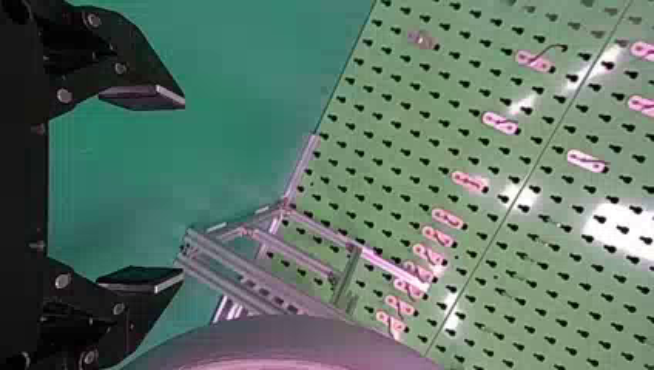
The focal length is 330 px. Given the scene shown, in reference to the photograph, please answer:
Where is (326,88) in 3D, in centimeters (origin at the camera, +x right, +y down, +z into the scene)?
(0.0, -22.8, 76.7)

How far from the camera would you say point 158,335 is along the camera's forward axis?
0.551 meters

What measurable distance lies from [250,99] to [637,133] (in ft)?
2.658

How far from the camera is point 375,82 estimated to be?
2.652 feet

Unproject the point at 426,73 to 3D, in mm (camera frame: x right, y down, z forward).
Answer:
(237, -270, 783)

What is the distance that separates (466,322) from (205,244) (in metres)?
0.666

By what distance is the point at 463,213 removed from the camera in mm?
792

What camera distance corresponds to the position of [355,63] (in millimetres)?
815

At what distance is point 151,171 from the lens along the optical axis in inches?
13.70

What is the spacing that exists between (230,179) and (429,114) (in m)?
0.511

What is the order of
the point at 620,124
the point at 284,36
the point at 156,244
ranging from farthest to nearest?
the point at 620,124
the point at 284,36
the point at 156,244

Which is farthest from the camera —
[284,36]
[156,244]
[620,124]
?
[620,124]

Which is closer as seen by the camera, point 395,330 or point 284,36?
point 284,36

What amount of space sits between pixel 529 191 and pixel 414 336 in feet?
1.473

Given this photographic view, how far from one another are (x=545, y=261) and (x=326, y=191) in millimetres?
539

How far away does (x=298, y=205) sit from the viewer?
0.873 m

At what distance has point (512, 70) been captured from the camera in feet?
2.449

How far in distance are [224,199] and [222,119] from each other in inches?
6.38

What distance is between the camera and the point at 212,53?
350 millimetres

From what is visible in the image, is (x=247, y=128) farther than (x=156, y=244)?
Yes

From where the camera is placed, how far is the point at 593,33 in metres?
0.712

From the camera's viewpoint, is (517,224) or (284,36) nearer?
(284,36)

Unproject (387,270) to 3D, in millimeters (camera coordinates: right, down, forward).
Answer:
(152, 204, 817)
